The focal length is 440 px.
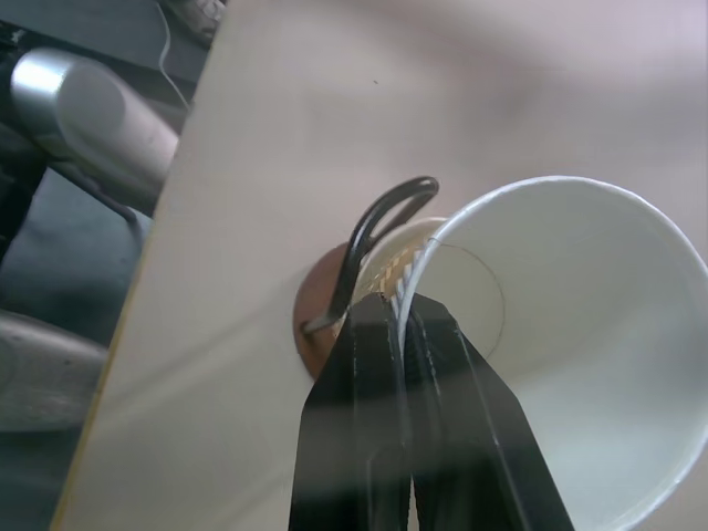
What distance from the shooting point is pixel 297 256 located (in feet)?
0.89

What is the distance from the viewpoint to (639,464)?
0.300 feet

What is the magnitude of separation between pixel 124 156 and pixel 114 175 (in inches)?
0.91

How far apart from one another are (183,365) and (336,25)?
0.25 meters

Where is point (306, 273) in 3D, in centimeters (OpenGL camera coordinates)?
(-2.6, -0.5, -26.9)

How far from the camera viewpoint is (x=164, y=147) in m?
0.43

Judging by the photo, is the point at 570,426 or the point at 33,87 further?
the point at 33,87

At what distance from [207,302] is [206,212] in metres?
0.05

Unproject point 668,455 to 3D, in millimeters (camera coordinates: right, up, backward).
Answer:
(66, -39, -89)

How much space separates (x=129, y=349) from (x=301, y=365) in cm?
9.6

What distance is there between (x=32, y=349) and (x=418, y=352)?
404mm

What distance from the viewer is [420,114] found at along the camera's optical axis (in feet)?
1.01

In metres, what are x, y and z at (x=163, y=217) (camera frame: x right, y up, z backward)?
(-0.110, 0.028, -0.257)

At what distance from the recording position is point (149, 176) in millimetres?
432

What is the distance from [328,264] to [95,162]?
10.47 inches

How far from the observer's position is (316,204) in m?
0.28

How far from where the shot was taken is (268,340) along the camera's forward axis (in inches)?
10.11

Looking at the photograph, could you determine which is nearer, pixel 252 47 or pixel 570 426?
pixel 570 426

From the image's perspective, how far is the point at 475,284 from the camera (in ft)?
0.50

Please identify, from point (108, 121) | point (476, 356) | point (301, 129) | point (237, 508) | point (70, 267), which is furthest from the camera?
point (70, 267)

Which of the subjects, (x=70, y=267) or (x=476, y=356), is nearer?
(x=476, y=356)

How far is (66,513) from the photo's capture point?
222 mm

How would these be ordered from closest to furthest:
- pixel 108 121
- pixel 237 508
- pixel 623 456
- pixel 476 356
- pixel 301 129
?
pixel 476 356 < pixel 623 456 < pixel 237 508 < pixel 301 129 < pixel 108 121
